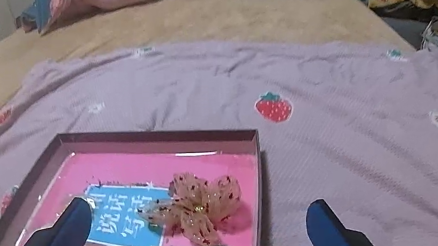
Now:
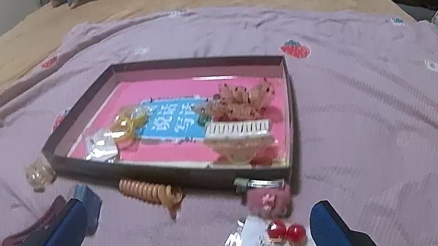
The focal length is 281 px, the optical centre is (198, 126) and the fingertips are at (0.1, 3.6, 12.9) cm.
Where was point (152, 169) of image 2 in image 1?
out of view
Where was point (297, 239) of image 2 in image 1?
out of view
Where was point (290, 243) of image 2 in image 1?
out of view
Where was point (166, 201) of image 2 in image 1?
out of view
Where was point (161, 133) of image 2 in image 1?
[107, 237]
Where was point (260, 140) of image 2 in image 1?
out of view
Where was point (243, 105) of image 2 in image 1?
[199, 215]
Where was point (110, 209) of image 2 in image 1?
out of view
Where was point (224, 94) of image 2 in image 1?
[180, 192]
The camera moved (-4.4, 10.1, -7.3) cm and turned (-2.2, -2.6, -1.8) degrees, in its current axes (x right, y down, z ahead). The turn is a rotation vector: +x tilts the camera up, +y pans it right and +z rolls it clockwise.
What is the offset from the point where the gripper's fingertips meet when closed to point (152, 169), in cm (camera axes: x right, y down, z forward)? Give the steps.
Match in image 1: out of view, so can't triangulate
Depth: about 27.8 cm
Right of the camera: about -4.6 cm
Down from the camera: about 4.4 cm
Offset = (right, down, depth) - fingertips = (-4.6, 4.4, 27.8) - (0.1, 3.6, 12.9) = (-4.7, 0.8, 14.9) cm
Would the fingertips close on that exact spot? no
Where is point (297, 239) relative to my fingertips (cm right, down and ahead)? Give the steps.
Match in image 1: out of view, so can't triangulate
Depth: about 21.2 cm
Right of the camera: about 8.4 cm
Down from the camera: about 9.5 cm
Offset = (right, down, depth) - fingertips = (8.4, 9.5, 21.2) - (0.1, 3.6, 12.9) = (8.3, 5.9, 8.3) cm
Would the fingertips close on that exact spot? no
